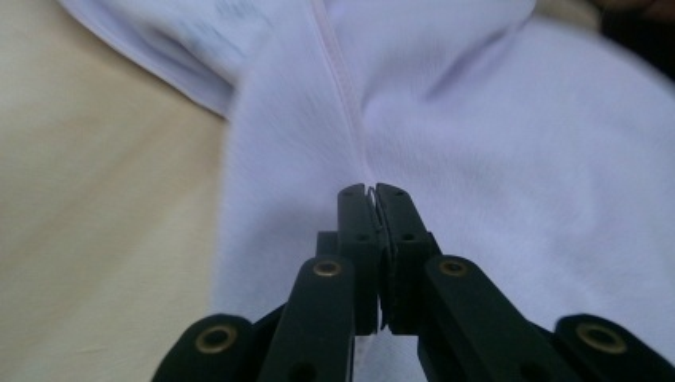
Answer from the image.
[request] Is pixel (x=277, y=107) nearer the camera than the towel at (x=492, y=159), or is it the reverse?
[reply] pixel (x=277, y=107)
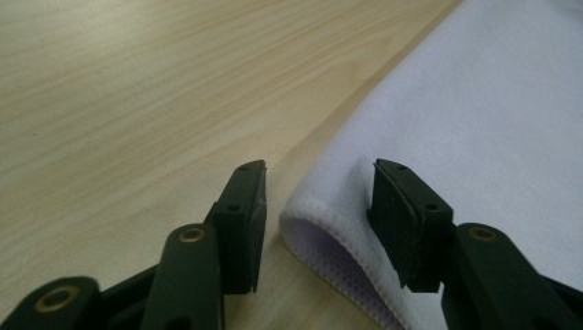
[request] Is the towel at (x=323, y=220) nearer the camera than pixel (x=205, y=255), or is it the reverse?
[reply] pixel (x=205, y=255)
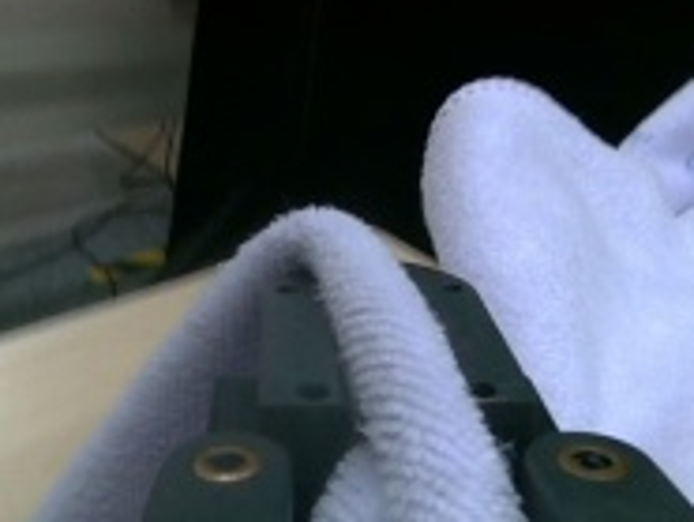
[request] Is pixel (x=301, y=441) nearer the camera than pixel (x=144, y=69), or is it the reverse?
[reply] pixel (x=301, y=441)
